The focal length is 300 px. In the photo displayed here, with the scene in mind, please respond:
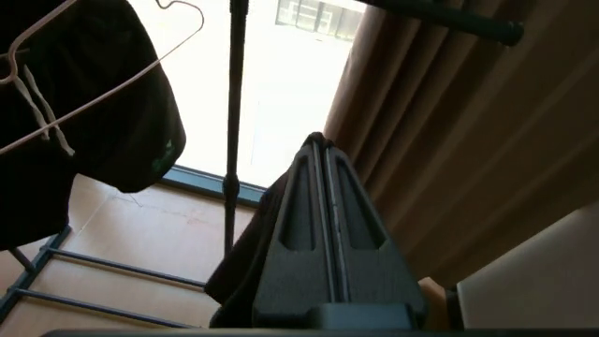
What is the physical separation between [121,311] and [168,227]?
393mm

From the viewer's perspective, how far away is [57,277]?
1.194 meters

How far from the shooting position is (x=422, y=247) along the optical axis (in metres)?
1.228

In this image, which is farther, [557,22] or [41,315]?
[41,315]

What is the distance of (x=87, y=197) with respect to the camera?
1.462m

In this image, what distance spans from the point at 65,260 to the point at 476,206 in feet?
5.270

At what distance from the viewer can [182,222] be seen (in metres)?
1.467

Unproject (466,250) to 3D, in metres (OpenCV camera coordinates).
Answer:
(0.695, 0.343, 1.233)

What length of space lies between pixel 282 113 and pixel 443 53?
0.702 meters

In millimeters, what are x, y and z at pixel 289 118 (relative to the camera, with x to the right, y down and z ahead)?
(-31, -205, 1287)

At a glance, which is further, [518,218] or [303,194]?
[518,218]

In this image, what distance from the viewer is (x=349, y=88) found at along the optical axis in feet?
2.506

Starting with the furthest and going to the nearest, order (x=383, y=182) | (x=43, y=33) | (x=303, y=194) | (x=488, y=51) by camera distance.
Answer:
1. (x=383, y=182)
2. (x=488, y=51)
3. (x=43, y=33)
4. (x=303, y=194)

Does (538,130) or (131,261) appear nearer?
(538,130)

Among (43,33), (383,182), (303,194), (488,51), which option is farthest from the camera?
(383,182)

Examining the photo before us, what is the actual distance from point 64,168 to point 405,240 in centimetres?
110.4

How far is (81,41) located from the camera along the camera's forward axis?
1.741 ft

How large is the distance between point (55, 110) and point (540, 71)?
1.050 metres

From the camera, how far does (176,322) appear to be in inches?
45.79

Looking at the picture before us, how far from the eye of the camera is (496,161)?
2.915 ft

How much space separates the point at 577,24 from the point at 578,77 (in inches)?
5.01

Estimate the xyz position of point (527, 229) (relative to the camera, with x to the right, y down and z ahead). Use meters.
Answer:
(0.826, 0.227, 1.074)

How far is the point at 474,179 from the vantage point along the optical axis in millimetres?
935
